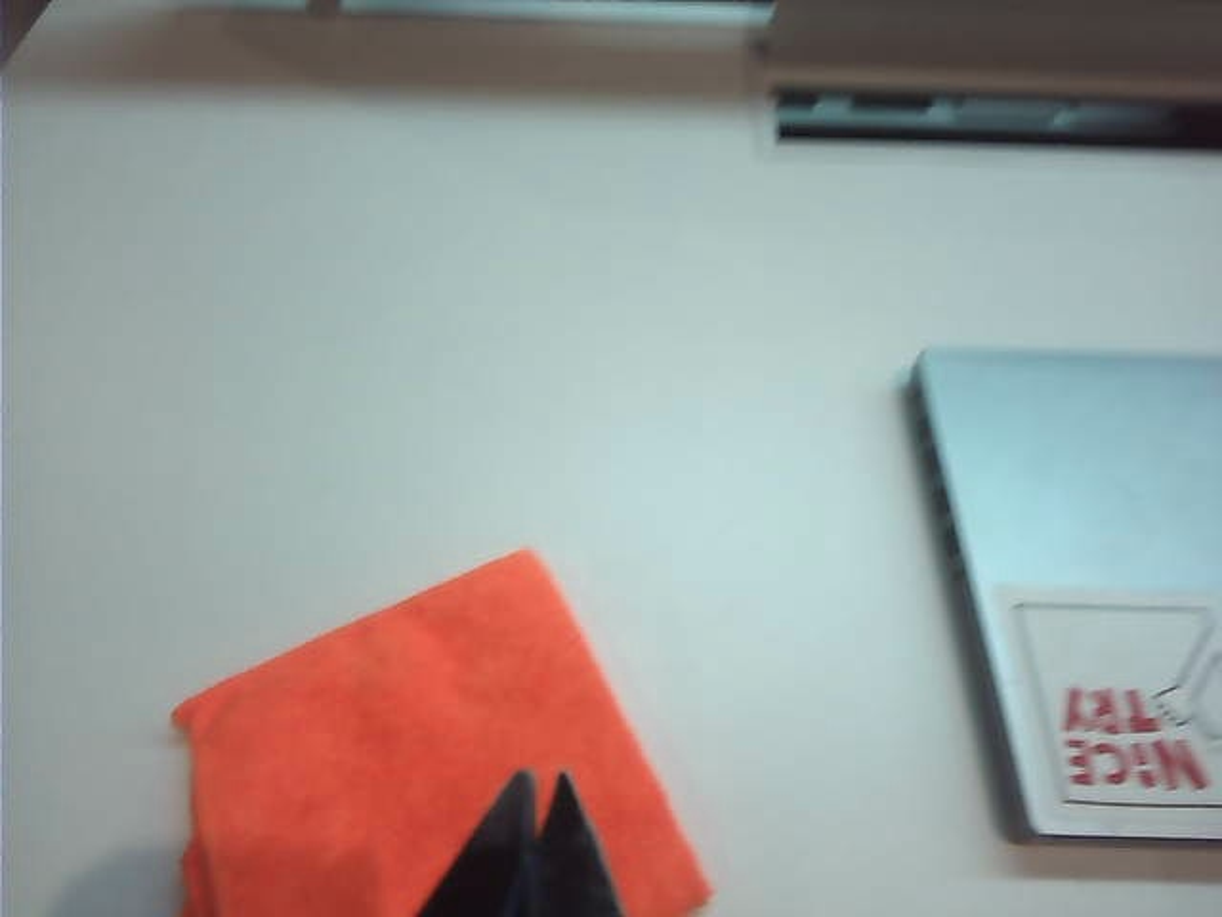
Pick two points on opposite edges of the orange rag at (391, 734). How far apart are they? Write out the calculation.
Actual size ≈ 16.4 cm
Endpoints: (188, 734), (631, 734)
Size in pixels = 631 - 188 = 443 px
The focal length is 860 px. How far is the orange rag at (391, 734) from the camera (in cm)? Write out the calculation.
Depth = focal length × actual size / size in pixels = 860 × 16.4 / 443 = 31.8 cm
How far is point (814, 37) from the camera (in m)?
0.605
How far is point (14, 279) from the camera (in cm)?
47.9
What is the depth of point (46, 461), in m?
0.410
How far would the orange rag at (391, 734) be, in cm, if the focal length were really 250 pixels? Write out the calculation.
Depth = focal length × actual size / size in pixels = 250 × 16.4 / 443 = 9.3 cm
